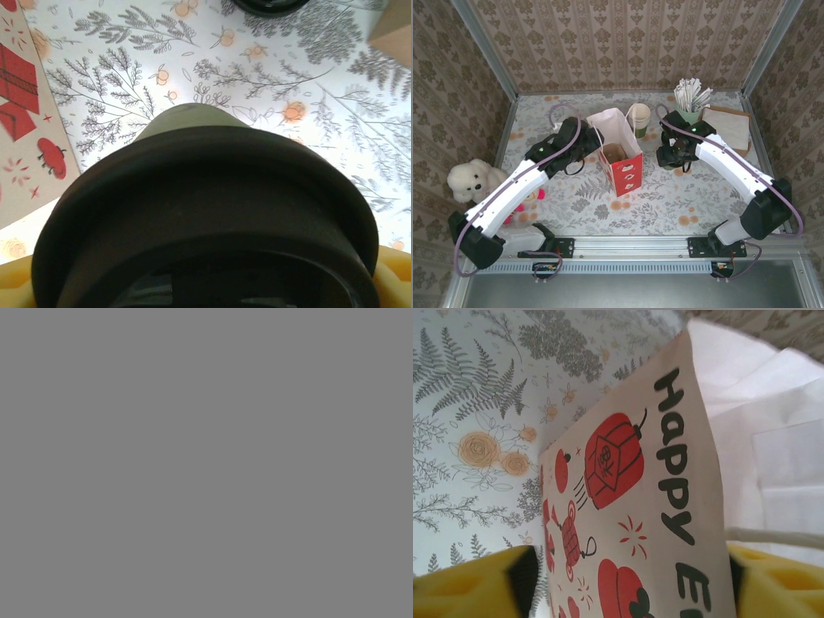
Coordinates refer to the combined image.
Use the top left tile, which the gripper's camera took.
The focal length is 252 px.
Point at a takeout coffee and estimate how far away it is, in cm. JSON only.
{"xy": [205, 193], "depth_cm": 5.2}
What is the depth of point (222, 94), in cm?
23.7
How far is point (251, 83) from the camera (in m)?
0.236
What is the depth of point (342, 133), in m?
0.246
